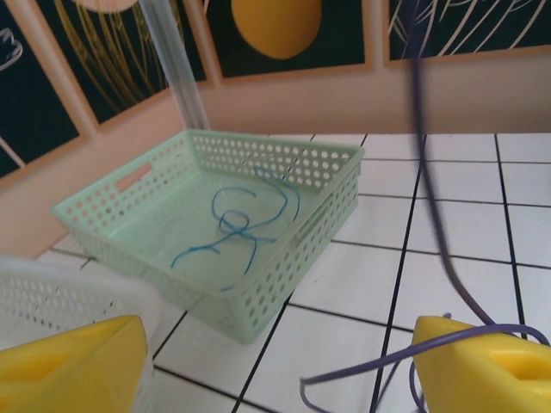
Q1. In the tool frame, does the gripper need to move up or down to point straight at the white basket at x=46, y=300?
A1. Down.

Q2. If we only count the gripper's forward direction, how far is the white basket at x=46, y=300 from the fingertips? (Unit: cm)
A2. 16.6 cm.

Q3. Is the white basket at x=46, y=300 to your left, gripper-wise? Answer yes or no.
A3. Yes.

